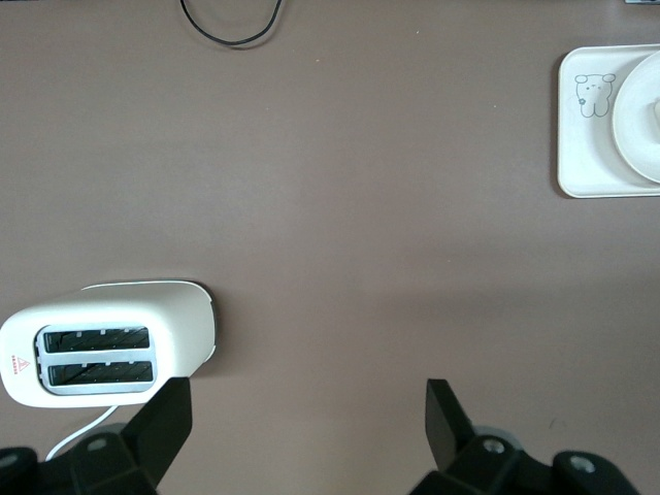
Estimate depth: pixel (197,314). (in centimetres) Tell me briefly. The camera sees pixel (197,314) at a depth of 56.5 cm.
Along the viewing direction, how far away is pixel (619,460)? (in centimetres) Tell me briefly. Pixel (619,460) has a depth from the camera of 64.9 cm.
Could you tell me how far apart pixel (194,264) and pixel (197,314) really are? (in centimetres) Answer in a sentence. The vector from pixel (194,264) to pixel (197,314) has a length of 9.7 cm.
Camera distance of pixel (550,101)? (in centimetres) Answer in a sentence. From the viewpoint of this photo, pixel (550,101) is 60.4 cm away.
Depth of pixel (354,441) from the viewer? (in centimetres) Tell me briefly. The photo places pixel (354,441) at a depth of 65.0 cm.
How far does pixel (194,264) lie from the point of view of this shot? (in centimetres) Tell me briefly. The distance between the lens and pixel (194,264) is 62.9 cm.
